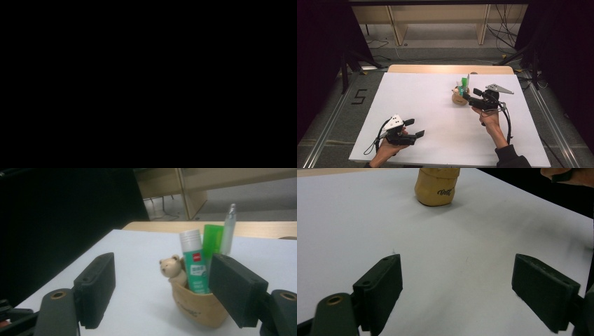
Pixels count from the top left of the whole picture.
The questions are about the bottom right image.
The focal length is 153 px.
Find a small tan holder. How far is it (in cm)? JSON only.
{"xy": [436, 187], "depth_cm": 28.7}
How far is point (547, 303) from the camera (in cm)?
7.4
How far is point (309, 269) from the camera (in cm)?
16.7
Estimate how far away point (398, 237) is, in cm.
23.1
